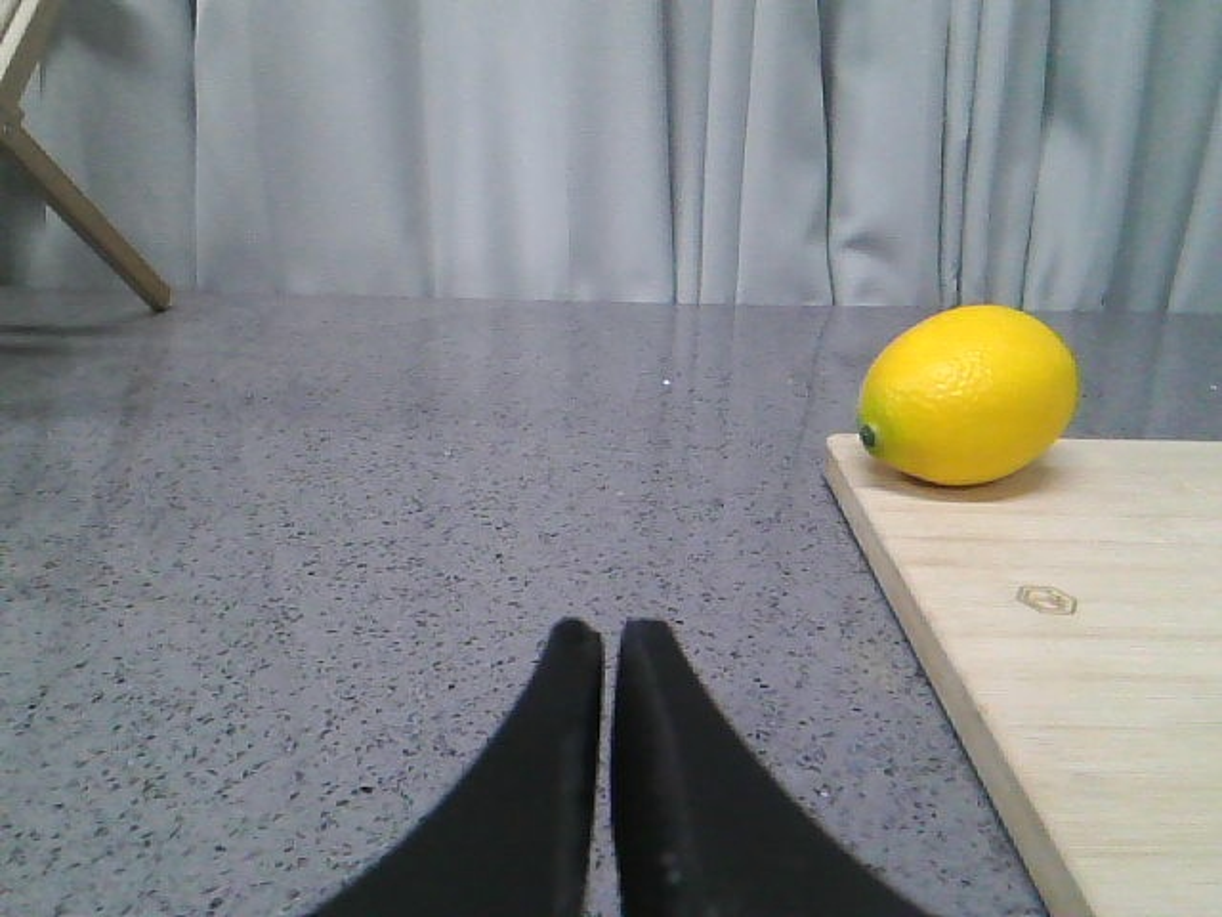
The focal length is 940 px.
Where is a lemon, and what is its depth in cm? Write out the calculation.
Location: (967, 394)
Edges: (862, 396), (1079, 396)
Size in the image = 1079 − 862 = 217 px
Real size ≈ 8.1 cm
Depth = focal length × real size ÷ size in the image = 940 × 8.1 ÷ 217 = 35.1 cm
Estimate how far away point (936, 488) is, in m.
0.366
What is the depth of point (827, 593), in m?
0.327
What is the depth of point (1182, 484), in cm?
37.7
